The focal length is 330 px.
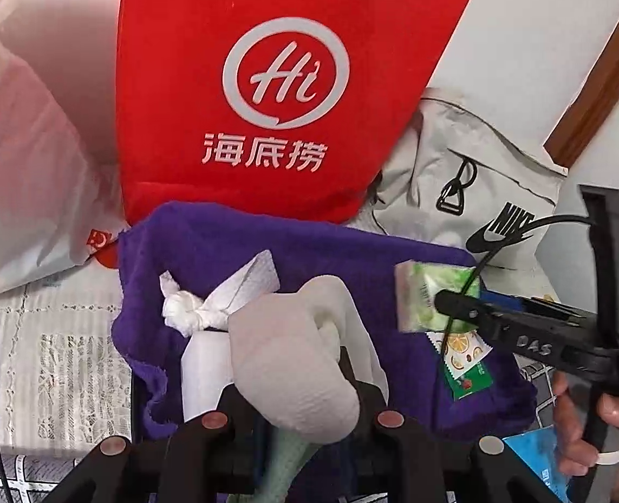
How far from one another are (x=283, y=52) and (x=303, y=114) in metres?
0.052

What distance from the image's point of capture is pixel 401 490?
0.051 m

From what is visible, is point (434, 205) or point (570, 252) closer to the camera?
point (434, 205)

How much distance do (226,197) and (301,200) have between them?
6.7 centimetres

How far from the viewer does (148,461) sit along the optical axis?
0.207 ft

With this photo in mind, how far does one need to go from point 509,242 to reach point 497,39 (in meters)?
0.285

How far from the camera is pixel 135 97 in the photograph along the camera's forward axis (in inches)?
7.15

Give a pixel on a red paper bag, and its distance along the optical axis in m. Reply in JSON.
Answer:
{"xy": [272, 73], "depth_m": 0.195}

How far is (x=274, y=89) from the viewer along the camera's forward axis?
205 millimetres

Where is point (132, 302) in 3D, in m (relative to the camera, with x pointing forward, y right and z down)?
(0.191, -0.113, 0.031)

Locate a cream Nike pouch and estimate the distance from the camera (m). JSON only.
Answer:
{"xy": [468, 188], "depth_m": 0.328}

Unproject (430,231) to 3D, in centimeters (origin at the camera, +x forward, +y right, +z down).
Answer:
(34.4, 13.0, -2.2)

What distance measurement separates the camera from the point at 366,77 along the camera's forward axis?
0.213 m

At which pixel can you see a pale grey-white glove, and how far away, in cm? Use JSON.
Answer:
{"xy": [290, 362], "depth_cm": 6.9}

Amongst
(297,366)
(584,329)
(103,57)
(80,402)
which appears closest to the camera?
(297,366)

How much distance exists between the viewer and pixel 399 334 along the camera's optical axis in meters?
0.288

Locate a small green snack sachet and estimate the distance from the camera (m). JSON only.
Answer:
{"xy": [470, 382], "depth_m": 0.271}

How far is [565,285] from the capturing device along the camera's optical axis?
21.97 inches

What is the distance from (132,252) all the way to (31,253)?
8.4 cm

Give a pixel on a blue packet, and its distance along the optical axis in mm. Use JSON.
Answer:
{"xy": [535, 453], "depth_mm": 185}

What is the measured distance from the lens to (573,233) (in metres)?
0.538

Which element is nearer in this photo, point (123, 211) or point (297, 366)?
point (297, 366)

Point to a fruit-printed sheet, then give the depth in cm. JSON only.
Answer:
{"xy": [34, 362], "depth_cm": 16.6}
